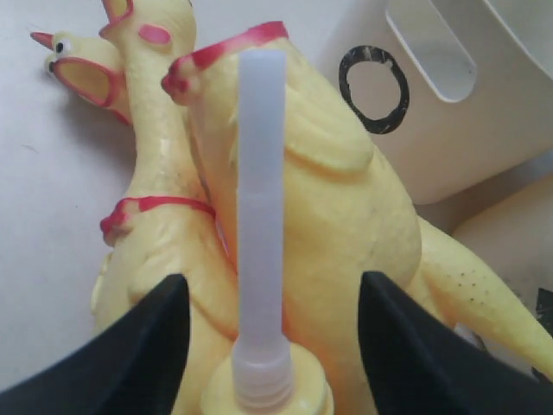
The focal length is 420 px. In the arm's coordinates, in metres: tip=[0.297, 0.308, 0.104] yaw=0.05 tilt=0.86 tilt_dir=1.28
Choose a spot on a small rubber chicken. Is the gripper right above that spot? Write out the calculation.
Small rubber chicken: pixel (352, 222)
Where the gripper would land: (273, 302)
Error right in the image ~ 0.028 m
Error up in the image ~ 0.028 m
Image right, in the arm's axes = (cos(yaw), sin(yaw)) = (cos(0.05), sin(0.05)) = (0.999, 0.050)
Image up, in the arm's axes = (-sin(yaw), cos(yaw)) = (-0.050, 0.999)
Move = error right * image right + error up * image up = 0.028 * (0.999, 0.050) + 0.028 * (-0.050, 0.999) = (0.027, 0.029) m
Goal = tip + move = (0.297, 0.308) + (0.027, 0.029) = (0.324, 0.337) m
Length of the move = sqrt(0.027**2 + 0.029**2) = 0.040 m
Lined up (within 0.02 m)? 0.040 >= 0.02, so no
